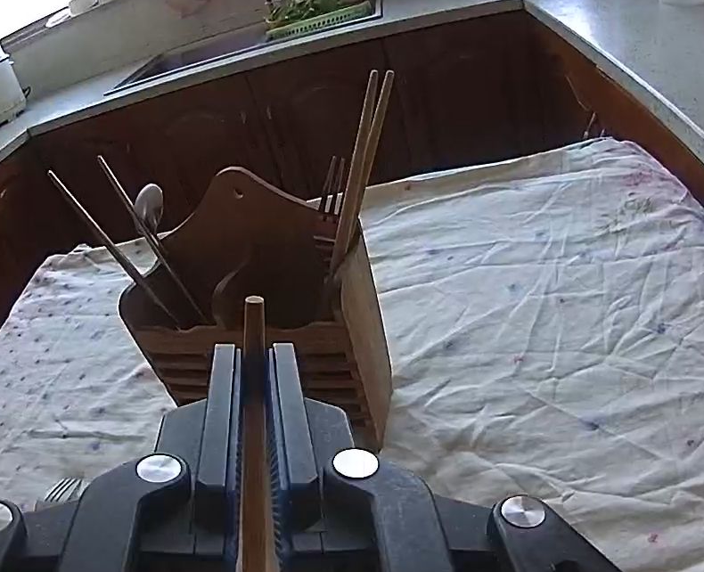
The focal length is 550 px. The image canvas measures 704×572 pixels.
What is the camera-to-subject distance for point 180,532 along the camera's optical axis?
72 mm

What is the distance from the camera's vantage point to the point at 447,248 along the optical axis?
516 mm

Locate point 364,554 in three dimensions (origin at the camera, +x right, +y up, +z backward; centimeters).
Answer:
(0.3, -3.9, -7.2)

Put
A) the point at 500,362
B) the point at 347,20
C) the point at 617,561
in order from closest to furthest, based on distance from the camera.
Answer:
the point at 617,561 < the point at 500,362 < the point at 347,20

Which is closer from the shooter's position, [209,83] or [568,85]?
[568,85]

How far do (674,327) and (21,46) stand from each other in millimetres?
2284

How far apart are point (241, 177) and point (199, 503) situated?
0.878 feet

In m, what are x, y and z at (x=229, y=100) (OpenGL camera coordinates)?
(-0.300, 0.464, -1.296)

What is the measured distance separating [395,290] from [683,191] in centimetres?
31.5

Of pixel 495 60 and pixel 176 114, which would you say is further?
pixel 176 114

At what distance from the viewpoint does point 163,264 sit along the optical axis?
35.5cm

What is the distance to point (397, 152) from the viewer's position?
4.479 ft

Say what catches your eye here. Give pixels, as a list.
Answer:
- holder (263, 311)

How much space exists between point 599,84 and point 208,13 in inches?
53.95

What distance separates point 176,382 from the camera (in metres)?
0.354

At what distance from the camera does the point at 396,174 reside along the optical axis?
1402mm

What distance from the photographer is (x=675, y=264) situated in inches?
16.10

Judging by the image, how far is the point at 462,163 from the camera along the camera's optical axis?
1.367 metres
